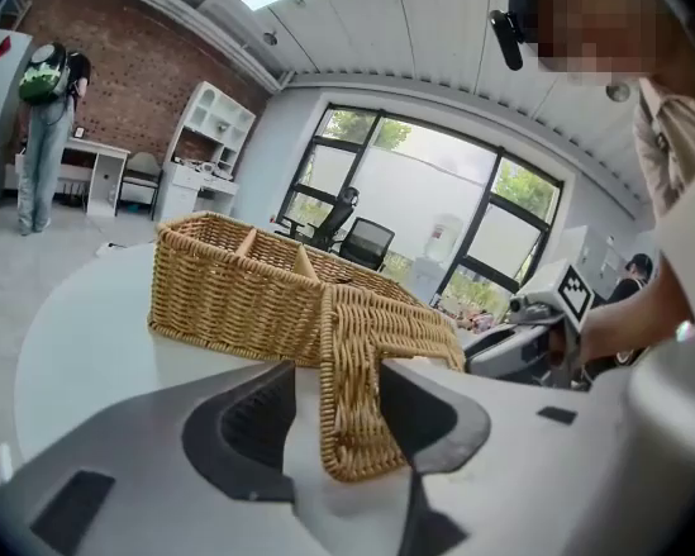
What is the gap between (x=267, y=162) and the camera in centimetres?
250.6

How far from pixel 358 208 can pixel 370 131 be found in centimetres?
115.8

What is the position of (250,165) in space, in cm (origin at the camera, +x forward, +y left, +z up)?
(261.9, 159.4, 184.5)

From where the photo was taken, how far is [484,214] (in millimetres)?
1949

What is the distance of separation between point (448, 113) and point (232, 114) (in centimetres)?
290.9

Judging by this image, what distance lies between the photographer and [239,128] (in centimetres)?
215.4

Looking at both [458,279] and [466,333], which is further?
[458,279]

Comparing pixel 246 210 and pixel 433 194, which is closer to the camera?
pixel 433 194

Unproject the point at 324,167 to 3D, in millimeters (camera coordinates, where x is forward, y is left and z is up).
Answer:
(2587, 331, 1649)

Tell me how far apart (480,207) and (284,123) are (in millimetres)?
3030

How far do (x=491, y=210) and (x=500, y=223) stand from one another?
18.7 centimetres

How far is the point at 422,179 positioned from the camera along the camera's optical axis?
86.05 inches

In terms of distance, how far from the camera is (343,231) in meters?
2.562

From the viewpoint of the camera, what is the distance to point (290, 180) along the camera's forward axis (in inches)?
103.54

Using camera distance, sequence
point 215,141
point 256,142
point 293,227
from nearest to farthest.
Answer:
point 293,227
point 215,141
point 256,142

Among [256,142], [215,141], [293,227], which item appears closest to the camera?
[293,227]

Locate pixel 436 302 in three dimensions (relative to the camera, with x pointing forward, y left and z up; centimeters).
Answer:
(208.3, -100.7, -28.0)

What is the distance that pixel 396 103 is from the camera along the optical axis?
1.864 meters

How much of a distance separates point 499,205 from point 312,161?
267.1cm

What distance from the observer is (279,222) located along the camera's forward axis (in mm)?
2814

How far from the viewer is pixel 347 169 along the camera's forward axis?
2.482 meters

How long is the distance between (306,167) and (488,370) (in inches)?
124.84

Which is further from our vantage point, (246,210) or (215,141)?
(246,210)
